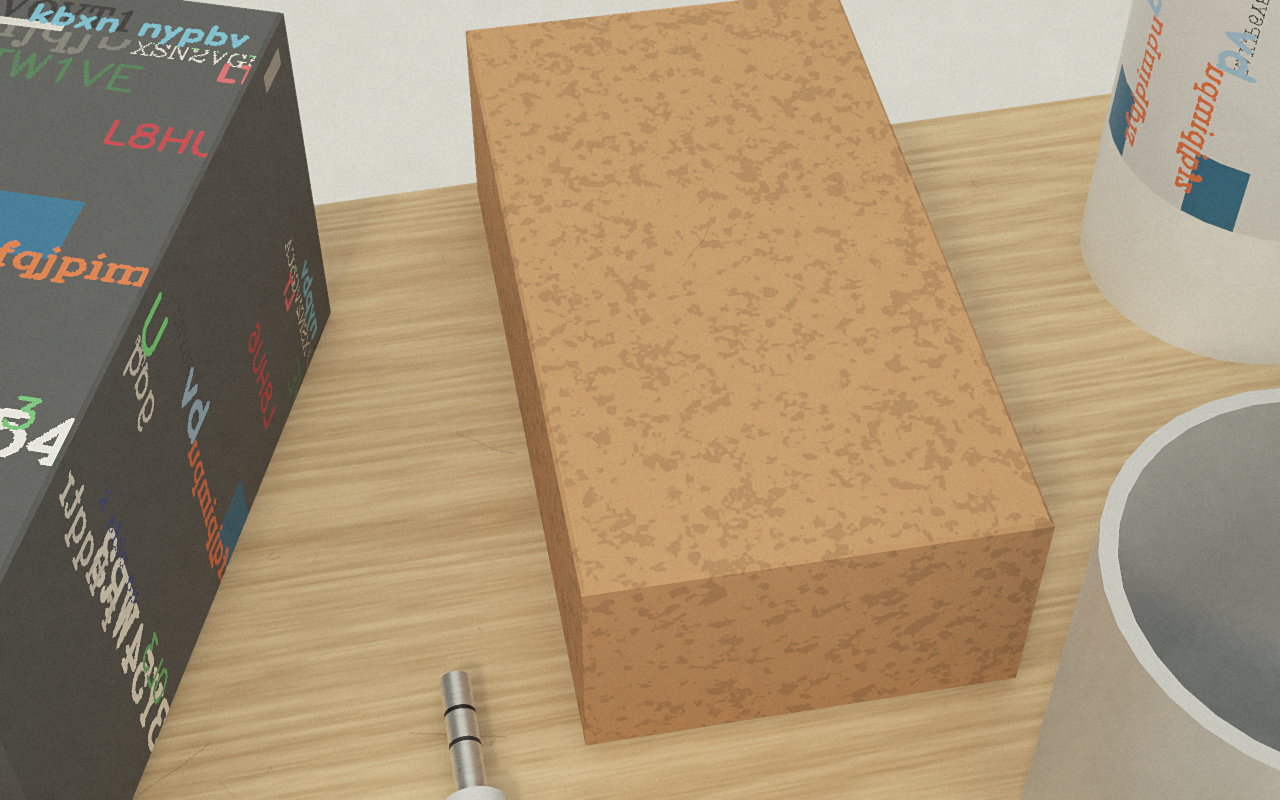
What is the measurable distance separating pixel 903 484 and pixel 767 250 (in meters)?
0.07

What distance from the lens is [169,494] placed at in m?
0.39

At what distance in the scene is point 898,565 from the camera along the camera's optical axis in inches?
14.93

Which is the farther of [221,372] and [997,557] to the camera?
[221,372]

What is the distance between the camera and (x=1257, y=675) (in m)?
0.40

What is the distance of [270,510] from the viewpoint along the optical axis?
447mm

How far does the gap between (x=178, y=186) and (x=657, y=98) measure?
0.404ft

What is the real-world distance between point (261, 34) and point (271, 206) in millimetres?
38

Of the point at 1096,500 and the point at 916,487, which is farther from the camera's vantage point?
the point at 1096,500

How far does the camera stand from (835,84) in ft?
1.52

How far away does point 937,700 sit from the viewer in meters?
0.41

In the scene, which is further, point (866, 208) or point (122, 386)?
point (866, 208)

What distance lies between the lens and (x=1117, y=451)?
459mm

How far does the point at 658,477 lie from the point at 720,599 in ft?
0.09

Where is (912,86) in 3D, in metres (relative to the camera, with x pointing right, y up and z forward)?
(0.227, 0.261, 1.673)

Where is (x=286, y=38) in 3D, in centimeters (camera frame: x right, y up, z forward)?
(-7.4, 7.6, 42.3)

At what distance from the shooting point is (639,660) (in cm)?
38.7

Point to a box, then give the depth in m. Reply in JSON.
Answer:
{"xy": [743, 372], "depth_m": 0.404}
